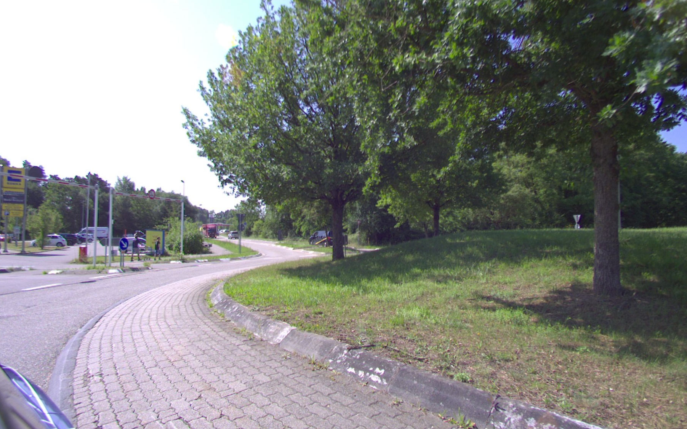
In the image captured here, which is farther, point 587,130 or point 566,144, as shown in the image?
point 566,144

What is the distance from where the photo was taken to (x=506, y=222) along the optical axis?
33.9 meters

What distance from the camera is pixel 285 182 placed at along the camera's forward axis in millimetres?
9091

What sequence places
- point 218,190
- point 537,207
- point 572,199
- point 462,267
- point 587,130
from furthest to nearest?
point 572,199 → point 537,207 → point 218,190 → point 462,267 → point 587,130

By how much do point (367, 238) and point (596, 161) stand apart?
4076 centimetres

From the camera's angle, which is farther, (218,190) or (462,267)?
(218,190)

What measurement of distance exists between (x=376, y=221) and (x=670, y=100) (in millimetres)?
37555

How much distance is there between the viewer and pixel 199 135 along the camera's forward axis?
12.8m

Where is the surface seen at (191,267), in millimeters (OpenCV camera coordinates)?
(-8310, 2803, 20740)

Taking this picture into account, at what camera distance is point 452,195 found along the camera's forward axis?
19.5 meters

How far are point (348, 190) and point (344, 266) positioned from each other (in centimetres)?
268

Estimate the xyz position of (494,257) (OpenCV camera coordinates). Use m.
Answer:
(3.41, 0.95, 8.63)

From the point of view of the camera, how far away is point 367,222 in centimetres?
4309

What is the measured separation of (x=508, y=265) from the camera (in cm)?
776

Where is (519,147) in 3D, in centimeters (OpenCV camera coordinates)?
(393, -147, 851)

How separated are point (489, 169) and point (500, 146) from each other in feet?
41.6

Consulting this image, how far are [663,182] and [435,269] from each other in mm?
63891

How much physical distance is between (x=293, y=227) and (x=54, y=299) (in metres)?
51.3

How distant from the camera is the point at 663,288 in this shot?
5.53 meters

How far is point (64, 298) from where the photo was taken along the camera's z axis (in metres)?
9.68

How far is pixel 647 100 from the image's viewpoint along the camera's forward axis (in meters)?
4.79

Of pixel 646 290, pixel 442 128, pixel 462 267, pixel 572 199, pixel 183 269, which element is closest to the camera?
pixel 646 290

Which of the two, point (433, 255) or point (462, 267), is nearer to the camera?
point (462, 267)
